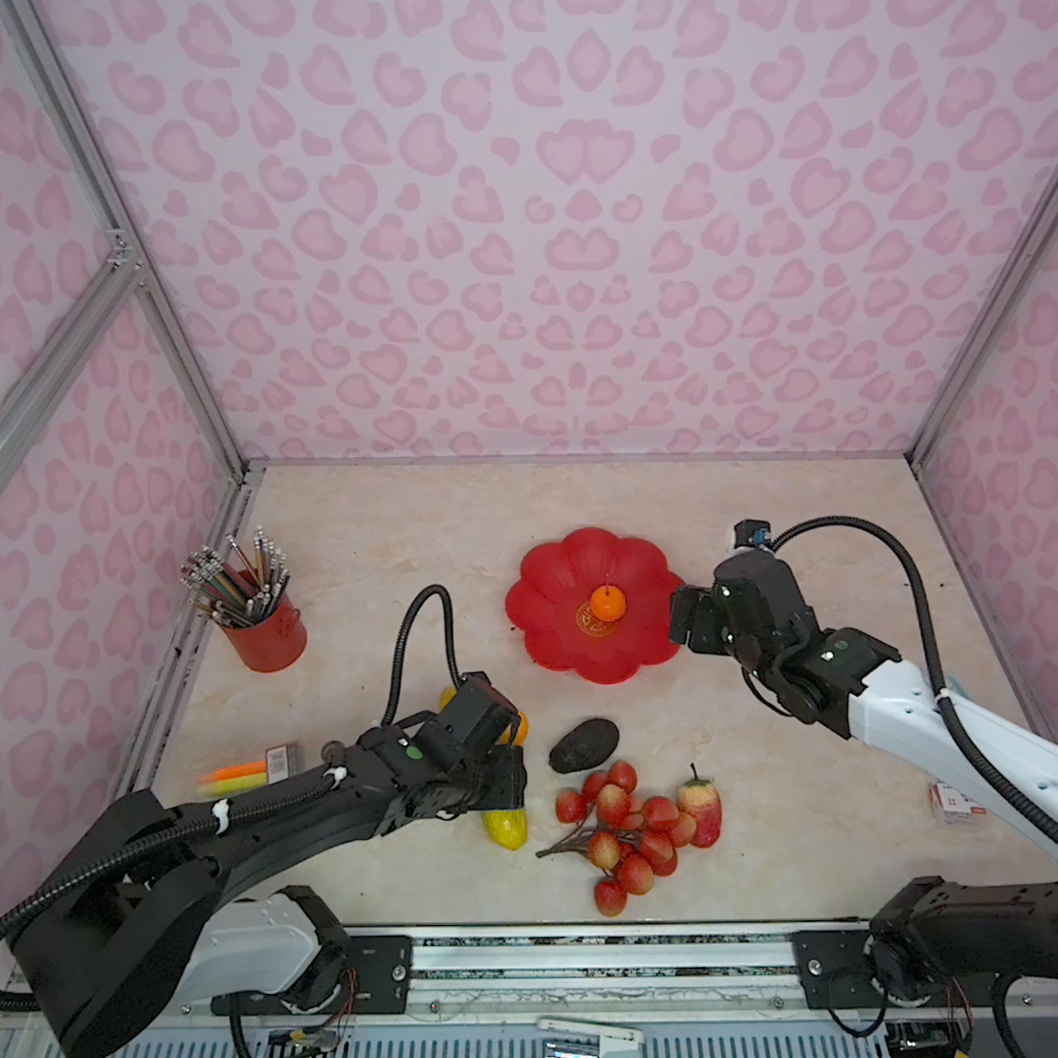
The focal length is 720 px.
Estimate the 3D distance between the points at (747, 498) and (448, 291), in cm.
58.5
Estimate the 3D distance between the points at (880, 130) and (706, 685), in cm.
73.0
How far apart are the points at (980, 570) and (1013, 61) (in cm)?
69.4
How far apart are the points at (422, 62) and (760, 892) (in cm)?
102.2
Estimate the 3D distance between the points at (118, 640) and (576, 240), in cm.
81.6
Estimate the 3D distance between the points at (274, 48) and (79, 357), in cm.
41.1
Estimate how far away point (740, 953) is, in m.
0.768
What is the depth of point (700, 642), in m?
0.757
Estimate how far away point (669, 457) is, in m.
1.262
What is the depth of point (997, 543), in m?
1.087
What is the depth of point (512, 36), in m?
0.801
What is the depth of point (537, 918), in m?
0.787
